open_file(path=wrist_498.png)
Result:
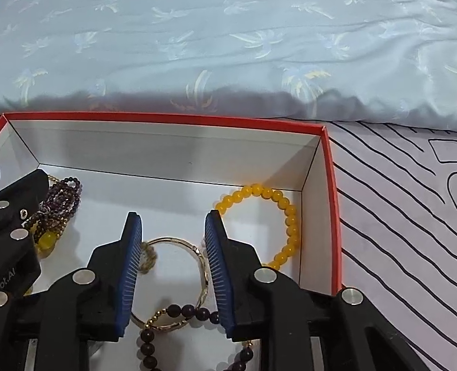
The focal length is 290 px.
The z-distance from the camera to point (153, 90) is 9 inches.
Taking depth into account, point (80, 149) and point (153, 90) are 3 inches apart.
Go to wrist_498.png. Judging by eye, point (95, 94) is 9 inches from the camera.
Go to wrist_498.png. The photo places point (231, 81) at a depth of 9 inches.
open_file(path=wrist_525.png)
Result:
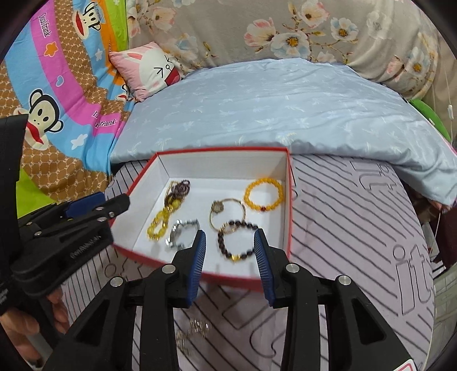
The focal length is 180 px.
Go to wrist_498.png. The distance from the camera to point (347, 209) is 8 inches.
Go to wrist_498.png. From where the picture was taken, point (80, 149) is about 8 inches away.
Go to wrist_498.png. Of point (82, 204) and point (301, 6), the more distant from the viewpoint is point (301, 6).
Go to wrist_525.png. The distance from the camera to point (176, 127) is 16 inches.
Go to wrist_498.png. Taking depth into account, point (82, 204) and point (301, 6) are 13 inches apart.
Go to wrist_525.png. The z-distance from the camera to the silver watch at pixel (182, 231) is 10 inches.
